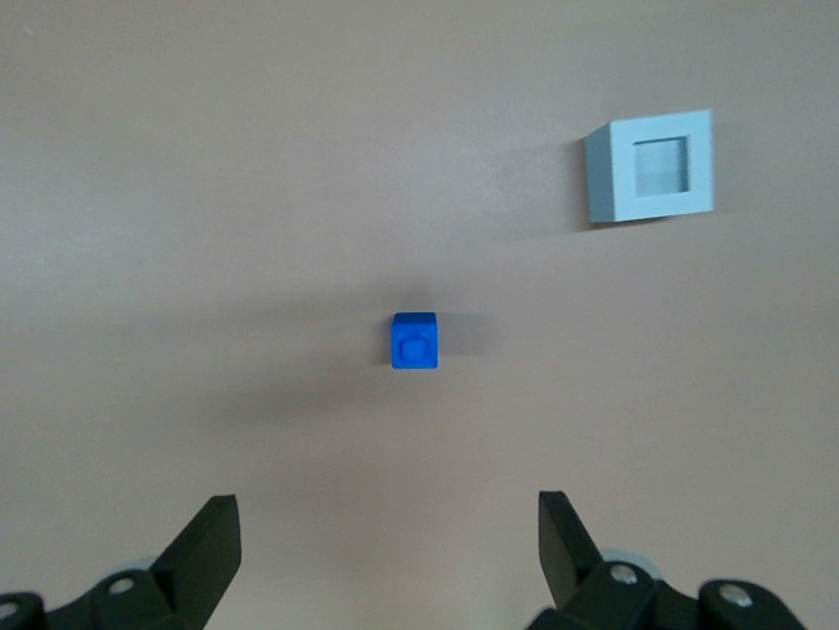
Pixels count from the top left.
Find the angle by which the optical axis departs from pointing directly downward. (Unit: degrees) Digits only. 9
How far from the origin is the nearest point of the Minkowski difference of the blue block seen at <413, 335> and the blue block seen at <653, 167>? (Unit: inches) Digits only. 7.5
